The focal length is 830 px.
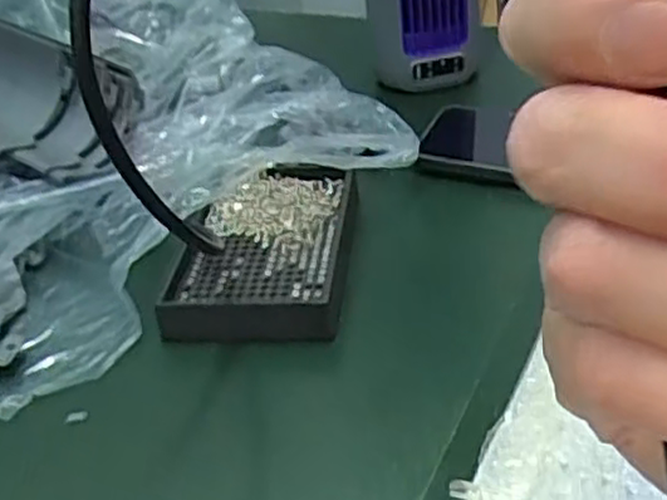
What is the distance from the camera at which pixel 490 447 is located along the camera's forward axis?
0.347 metres

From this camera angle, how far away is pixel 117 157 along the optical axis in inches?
12.28

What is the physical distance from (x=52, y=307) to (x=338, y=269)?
0.537ft

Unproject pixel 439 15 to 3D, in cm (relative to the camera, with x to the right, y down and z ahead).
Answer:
(8.1, -18.1, 63.6)

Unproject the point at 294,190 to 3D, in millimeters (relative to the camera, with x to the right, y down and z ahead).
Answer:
(-24, -37, 513)

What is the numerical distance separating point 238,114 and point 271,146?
3.5 cm

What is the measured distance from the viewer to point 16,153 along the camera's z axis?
1.706 feet

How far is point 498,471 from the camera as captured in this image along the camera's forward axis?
0.337 m

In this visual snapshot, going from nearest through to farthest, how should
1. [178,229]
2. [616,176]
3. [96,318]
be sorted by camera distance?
[616,176]
[178,229]
[96,318]

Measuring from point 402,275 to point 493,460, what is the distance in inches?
5.43

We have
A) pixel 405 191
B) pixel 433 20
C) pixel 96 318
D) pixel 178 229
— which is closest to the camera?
pixel 178 229

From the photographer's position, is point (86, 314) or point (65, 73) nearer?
point (86, 314)

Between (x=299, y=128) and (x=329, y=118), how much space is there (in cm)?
2.3

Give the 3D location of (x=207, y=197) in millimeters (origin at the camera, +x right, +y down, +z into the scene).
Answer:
(-67, -28, 447)

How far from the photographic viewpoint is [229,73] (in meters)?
0.657

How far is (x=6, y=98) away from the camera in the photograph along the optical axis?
0.538m

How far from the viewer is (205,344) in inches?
17.00

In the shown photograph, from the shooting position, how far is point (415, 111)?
0.663 m

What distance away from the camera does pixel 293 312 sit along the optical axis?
16.26 inches

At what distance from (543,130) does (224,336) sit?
312 mm

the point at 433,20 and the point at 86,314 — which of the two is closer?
the point at 86,314

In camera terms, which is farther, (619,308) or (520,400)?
(520,400)

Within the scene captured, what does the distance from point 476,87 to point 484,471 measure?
0.396m
